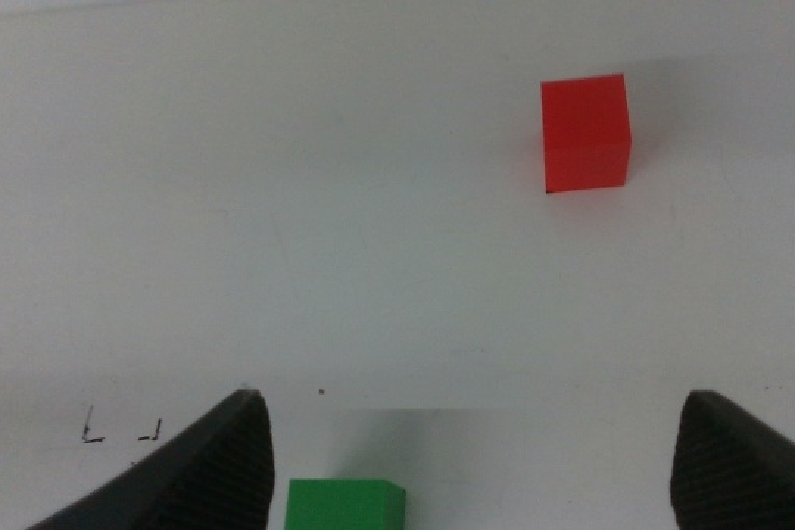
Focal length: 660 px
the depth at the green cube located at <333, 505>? 330 mm
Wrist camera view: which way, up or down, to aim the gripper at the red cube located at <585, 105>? up
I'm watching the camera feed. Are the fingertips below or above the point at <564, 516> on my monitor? above
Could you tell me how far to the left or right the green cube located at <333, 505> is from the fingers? 58 mm to the left
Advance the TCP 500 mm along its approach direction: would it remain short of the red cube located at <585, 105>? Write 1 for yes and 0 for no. 0
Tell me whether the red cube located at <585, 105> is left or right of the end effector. right
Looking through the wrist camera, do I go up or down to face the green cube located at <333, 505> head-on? down
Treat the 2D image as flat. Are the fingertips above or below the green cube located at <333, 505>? above
